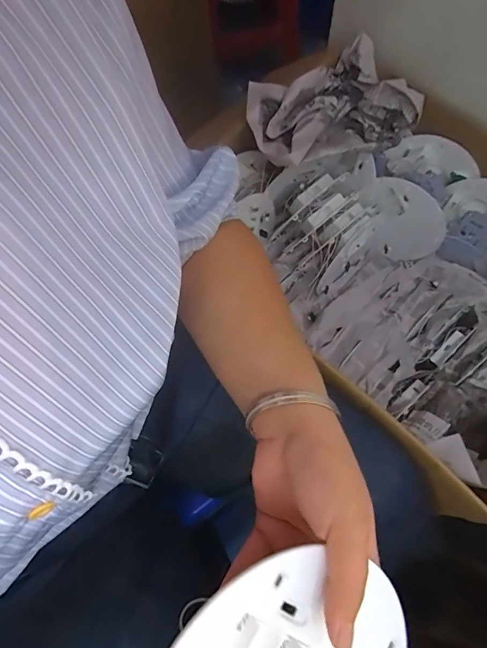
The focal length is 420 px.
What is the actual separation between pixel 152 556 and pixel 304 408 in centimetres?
28.7

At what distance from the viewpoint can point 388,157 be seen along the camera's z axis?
0.635 m

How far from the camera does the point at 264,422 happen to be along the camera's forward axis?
10.02 inches

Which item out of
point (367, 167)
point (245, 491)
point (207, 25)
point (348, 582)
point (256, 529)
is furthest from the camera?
point (207, 25)

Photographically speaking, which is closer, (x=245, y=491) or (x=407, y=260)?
(x=245, y=491)

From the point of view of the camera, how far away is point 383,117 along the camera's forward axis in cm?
57.7

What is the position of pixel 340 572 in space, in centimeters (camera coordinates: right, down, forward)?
(4.7, 11.9, 19.9)

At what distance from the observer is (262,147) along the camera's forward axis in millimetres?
514

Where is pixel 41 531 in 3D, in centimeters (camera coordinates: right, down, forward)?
(-10.7, 11.0, 21.9)

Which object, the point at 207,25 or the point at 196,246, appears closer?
the point at 196,246

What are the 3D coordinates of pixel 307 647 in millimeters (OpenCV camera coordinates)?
(31, 159, 205)

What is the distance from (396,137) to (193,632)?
1.855ft

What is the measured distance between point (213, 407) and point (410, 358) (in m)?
0.349

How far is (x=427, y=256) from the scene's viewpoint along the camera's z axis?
25.57 inches

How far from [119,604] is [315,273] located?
19.10 inches

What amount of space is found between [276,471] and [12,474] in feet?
0.443

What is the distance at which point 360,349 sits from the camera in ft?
1.999

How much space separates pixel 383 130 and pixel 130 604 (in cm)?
62.3

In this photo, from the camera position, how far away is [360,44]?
556 millimetres

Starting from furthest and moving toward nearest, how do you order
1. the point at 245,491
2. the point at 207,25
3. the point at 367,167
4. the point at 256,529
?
the point at 207,25 > the point at 367,167 > the point at 245,491 > the point at 256,529

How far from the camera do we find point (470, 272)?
0.622 metres

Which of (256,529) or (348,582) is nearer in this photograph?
(348,582)

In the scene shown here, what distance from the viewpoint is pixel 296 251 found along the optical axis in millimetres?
667
